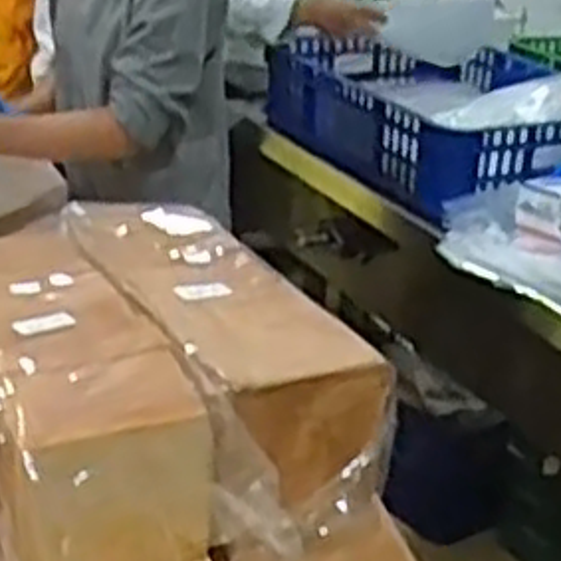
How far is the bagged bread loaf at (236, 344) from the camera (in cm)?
98.8
